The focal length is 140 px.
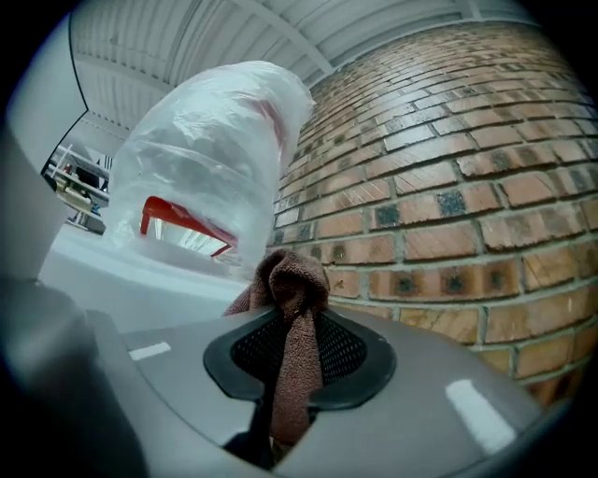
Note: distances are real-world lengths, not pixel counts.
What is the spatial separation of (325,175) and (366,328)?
392 millimetres

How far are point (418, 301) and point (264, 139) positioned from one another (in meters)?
0.29

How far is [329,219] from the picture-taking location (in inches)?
12.70

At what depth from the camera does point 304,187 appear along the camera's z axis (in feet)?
1.43

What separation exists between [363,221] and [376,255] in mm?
71

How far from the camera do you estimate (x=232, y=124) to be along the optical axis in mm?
116

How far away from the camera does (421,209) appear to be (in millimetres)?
187

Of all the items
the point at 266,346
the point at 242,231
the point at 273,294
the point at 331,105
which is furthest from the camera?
the point at 331,105

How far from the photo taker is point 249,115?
13.0 centimetres

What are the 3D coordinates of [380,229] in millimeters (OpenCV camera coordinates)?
(141, -10, 231)

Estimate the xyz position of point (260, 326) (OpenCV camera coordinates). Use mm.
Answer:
(-23, 51, 69)

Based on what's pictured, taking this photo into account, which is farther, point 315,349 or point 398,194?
point 398,194

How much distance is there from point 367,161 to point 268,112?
0.25 metres

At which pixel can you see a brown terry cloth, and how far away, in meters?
[296,303], 0.090 meters

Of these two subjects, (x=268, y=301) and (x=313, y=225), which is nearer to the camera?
(x=268, y=301)

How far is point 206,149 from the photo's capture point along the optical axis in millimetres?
101

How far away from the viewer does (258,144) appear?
0.14 m

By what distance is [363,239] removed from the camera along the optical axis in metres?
0.25
